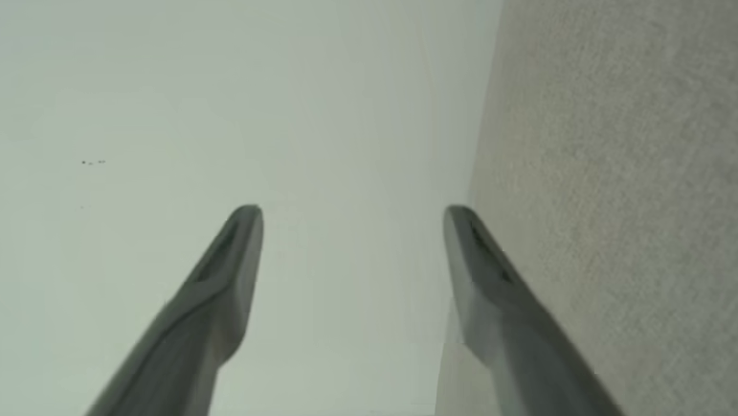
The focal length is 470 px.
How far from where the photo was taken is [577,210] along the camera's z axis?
250 mm

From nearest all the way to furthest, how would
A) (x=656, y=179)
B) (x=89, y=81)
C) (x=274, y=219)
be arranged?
(x=656, y=179) → (x=89, y=81) → (x=274, y=219)

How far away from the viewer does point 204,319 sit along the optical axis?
79 millimetres

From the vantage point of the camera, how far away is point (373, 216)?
2.494 ft

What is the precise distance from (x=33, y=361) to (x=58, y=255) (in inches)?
13.05

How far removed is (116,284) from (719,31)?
35.10 inches

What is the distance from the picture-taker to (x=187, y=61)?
59.0cm

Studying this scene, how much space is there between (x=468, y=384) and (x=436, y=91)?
0.373m

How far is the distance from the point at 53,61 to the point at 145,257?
1.130 ft

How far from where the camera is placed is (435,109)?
25.75 inches

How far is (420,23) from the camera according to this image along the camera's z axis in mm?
580

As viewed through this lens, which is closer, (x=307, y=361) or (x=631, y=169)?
(x=631, y=169)

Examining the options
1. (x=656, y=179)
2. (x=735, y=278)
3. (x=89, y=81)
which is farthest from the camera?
(x=89, y=81)

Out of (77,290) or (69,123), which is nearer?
(69,123)

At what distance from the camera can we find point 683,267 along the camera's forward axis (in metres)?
0.178

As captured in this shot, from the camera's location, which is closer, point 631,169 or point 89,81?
point 631,169

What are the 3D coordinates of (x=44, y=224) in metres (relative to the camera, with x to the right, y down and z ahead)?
(-0.526, 0.027, 0.725)

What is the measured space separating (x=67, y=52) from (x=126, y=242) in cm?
32.0

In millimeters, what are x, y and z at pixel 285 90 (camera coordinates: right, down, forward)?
(-113, -159, 622)

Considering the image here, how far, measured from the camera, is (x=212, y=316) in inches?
3.18

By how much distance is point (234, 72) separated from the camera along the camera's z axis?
1.978 ft

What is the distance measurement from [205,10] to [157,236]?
0.385 meters

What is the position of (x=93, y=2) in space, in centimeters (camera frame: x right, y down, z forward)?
(-33.6, -25.1, 53.8)
